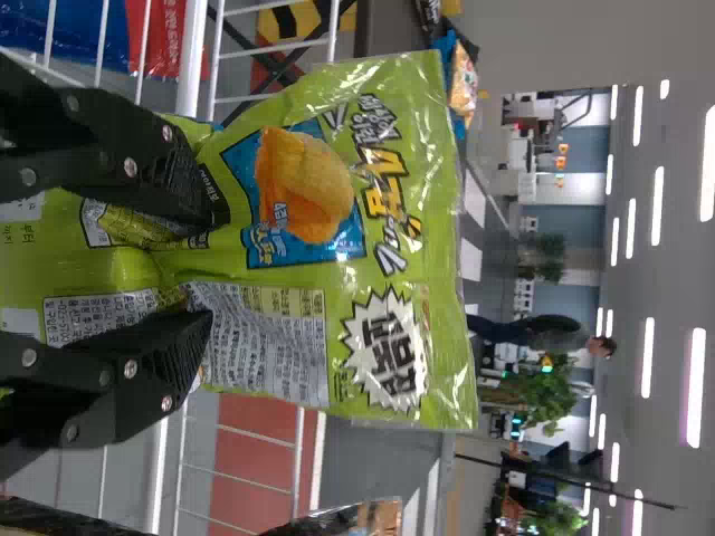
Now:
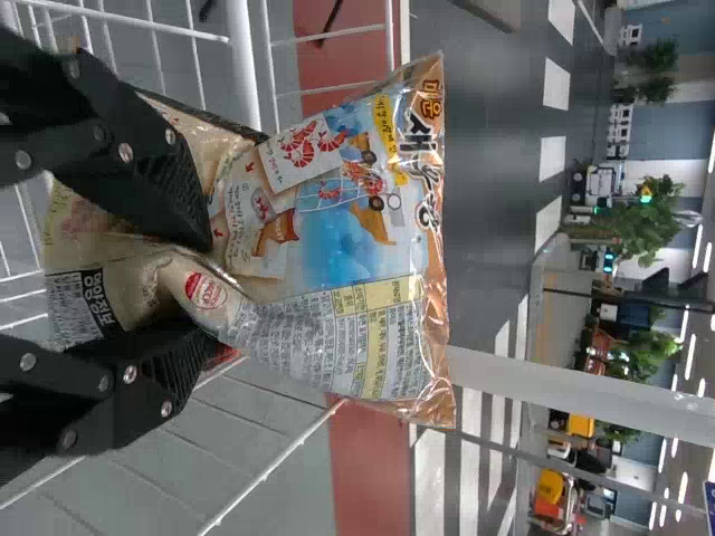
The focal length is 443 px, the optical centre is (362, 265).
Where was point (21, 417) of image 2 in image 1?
on the gripper
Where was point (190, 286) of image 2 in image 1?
moved
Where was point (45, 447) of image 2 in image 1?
on the gripper
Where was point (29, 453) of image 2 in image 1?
on the gripper
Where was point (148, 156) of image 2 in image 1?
on the gripper
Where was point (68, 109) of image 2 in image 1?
on the gripper
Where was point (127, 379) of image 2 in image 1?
on the gripper
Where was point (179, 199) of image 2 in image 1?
on the gripper
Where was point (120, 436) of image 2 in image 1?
on the gripper
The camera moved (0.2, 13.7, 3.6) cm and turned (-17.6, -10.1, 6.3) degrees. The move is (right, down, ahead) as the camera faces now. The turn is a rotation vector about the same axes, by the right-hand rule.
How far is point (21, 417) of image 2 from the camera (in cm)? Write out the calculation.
In image 1: it moves with the camera, so can't triangulate
Estimated depth ≈ 10.6 cm
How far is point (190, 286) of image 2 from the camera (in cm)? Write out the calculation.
In image 1: it moved, so can't triangulate
Estimated depth ≈ 16.2 cm
